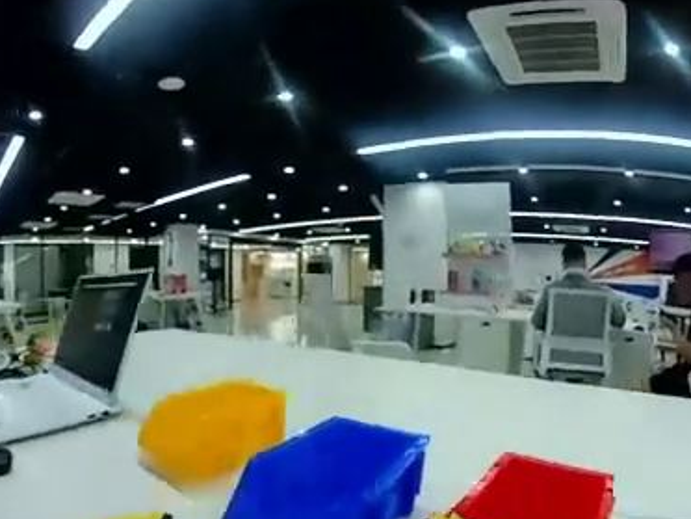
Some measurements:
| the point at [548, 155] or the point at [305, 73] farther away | point at [548, 155] |
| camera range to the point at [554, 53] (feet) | 7 |
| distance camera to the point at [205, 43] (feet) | 8 |
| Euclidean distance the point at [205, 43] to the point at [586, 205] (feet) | 18 |
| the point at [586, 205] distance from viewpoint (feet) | 17 |
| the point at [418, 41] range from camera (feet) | 8 |
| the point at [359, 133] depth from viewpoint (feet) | 13 |
